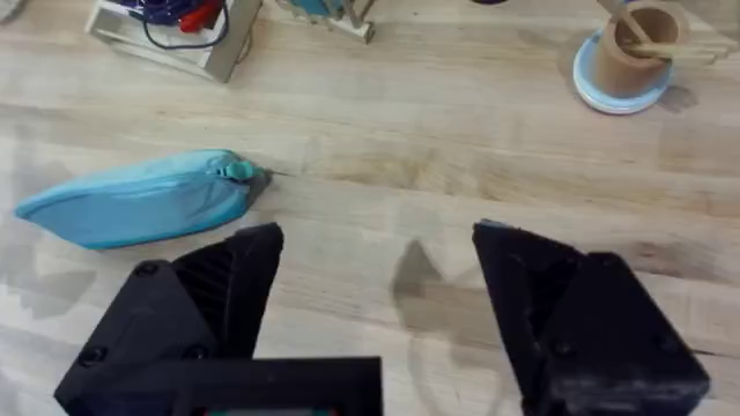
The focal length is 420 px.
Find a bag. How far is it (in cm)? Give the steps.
Pixel: (170, 197)
Opposite edges: (41, 226), (267, 175)
Apparent size = sqrt((267 - 41)**2 + (226 - 175)**2) = 232 px
Real size ~ 23.6 cm
Distance = focal length * real size / apparent size = 420 * 23.6 / 232 = 42.7 cm
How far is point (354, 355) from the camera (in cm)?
40.6
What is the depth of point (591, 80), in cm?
37.7
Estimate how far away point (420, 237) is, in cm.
41.1
